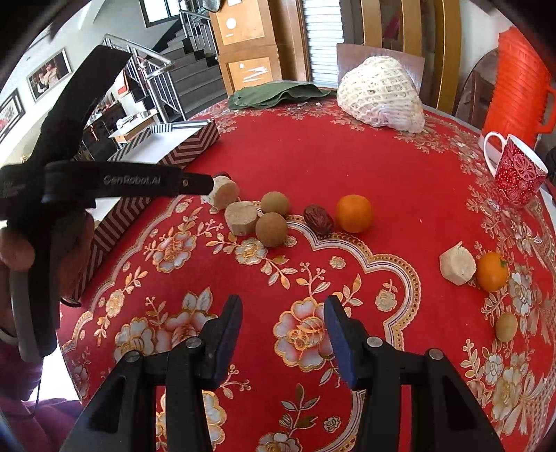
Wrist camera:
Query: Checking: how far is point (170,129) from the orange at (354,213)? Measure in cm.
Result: 39.1
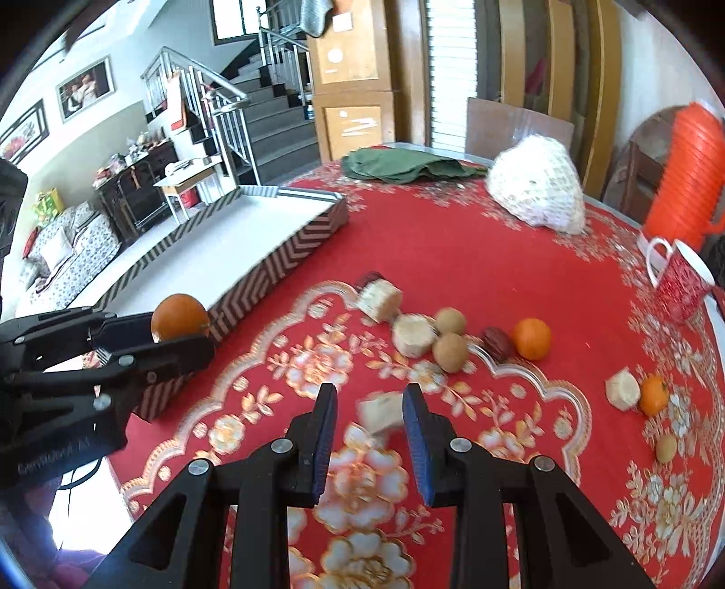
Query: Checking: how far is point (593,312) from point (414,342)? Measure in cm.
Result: 20.6
